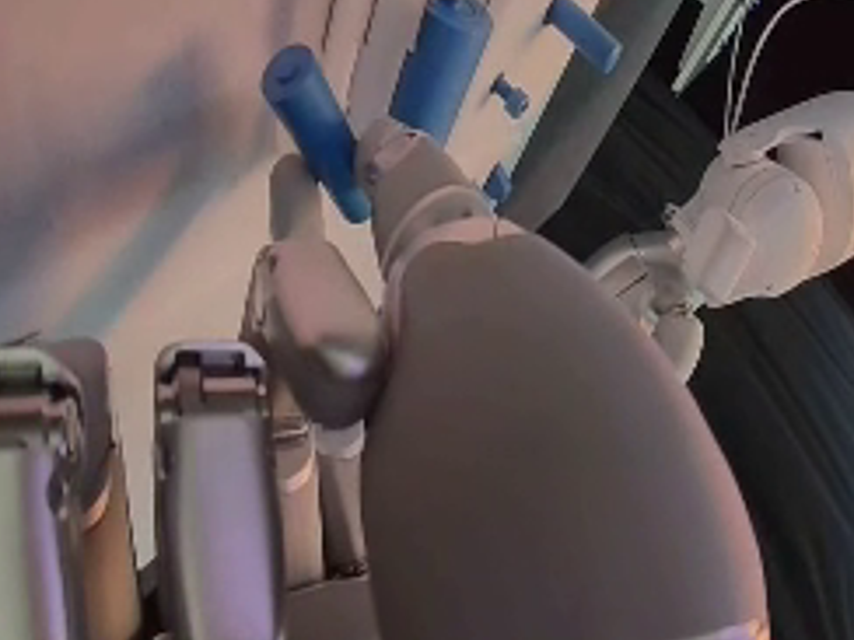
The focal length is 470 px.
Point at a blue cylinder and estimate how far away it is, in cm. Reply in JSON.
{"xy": [456, 29], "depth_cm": 14.2}
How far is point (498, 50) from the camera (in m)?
0.227
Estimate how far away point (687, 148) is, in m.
1.806
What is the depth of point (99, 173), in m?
0.108
